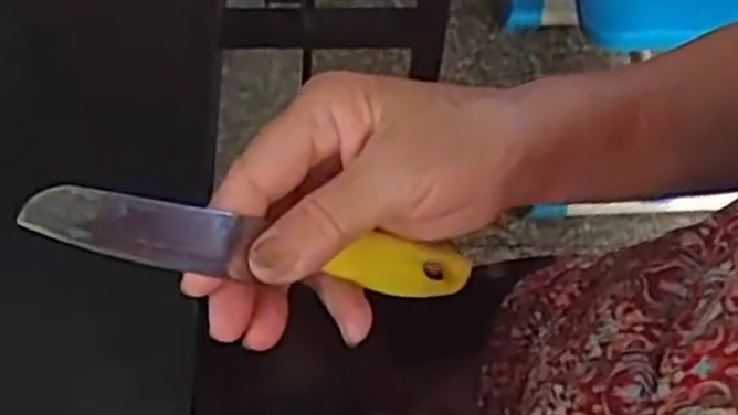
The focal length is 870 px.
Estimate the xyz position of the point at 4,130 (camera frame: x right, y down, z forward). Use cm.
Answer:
(-18.7, -3.9, 44.7)

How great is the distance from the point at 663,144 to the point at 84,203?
0.248 m

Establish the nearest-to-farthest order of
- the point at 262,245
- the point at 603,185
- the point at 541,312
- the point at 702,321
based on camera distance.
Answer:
the point at 262,245, the point at 702,321, the point at 603,185, the point at 541,312

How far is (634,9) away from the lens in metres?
0.801

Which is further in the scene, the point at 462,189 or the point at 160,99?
the point at 160,99

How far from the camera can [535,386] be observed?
17.57 inches

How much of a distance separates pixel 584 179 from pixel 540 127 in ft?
0.148

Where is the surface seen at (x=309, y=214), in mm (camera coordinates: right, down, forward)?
(-21, 2, 307)

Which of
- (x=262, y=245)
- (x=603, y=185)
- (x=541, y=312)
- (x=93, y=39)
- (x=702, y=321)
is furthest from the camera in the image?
(x=541, y=312)

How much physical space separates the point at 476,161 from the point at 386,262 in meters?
0.060

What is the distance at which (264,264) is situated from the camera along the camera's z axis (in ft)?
0.973

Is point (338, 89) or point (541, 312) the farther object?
point (541, 312)

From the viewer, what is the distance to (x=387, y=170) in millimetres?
306

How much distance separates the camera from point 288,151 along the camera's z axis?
12.15 inches

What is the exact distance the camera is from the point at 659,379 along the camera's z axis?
1.155 ft

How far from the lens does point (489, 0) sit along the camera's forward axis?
1291 mm

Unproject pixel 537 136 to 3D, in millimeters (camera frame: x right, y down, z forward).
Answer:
(65, -27, 336)

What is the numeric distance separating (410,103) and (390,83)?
12 millimetres

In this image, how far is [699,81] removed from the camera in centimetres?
38.7

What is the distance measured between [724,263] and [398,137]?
139 mm

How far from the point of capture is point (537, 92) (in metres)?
0.347

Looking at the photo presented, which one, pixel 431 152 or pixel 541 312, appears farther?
pixel 541 312

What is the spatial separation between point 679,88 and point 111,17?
0.267 m
